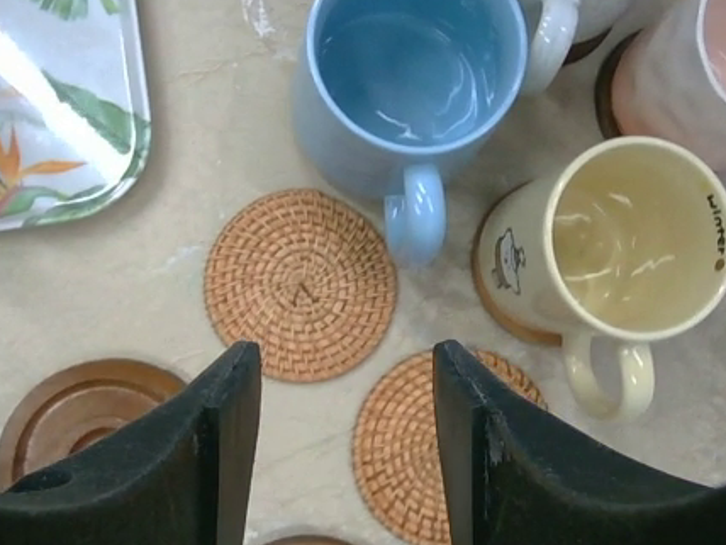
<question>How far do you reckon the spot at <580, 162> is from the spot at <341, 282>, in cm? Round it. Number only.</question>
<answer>14</answer>
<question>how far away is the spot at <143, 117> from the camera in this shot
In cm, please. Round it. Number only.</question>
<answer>33</answer>
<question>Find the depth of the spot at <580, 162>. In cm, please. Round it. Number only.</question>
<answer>26</answer>
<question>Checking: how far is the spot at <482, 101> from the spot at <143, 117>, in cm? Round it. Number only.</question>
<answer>17</answer>
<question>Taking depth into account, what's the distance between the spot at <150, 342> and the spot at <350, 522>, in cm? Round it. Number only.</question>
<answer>14</answer>
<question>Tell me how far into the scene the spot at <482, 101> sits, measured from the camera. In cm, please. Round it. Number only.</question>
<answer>34</answer>
